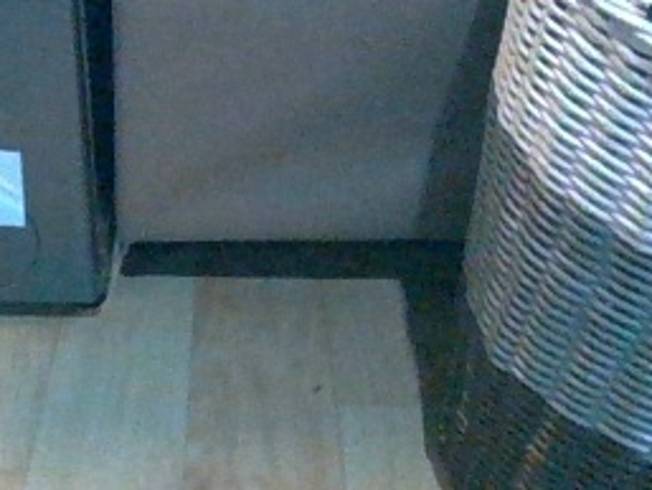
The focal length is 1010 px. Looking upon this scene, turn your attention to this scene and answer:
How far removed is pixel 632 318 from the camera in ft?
1.974

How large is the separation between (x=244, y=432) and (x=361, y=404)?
105 mm

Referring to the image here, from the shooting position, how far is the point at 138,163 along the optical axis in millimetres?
882

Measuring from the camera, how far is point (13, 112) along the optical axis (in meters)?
0.790

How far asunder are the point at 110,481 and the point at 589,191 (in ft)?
1.402

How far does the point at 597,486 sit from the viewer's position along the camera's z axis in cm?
67.1

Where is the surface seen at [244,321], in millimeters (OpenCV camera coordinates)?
(-77, 71, 948)

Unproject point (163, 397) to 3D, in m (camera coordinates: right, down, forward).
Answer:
(-0.140, 0.130, 0.862)

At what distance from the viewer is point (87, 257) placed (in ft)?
2.911

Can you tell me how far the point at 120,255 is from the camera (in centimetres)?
100.5

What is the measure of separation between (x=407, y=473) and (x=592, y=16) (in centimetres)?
41.3

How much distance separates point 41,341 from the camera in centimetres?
89.8

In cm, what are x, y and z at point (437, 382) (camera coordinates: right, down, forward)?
(9.3, 11.7, 90.7)

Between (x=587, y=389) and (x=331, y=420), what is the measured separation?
272mm

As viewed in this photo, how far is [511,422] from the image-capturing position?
2.332 feet

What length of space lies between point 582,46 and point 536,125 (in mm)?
61

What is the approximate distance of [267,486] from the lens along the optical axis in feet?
2.626
